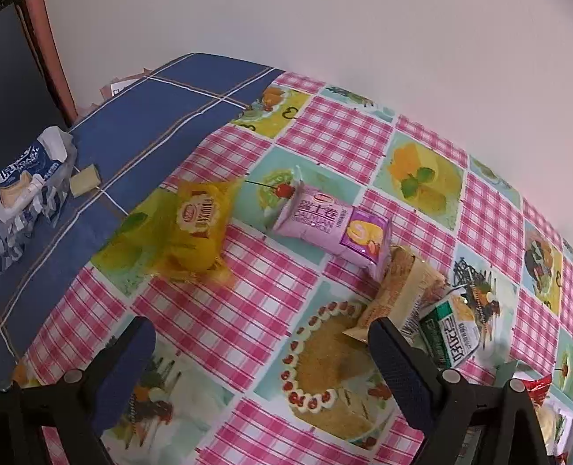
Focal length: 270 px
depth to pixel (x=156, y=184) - 27.4 cm
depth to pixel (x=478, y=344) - 19.0 cm
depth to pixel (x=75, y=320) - 18.5 cm
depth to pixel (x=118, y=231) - 23.9 cm
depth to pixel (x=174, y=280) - 22.1 cm
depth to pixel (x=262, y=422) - 16.9 cm
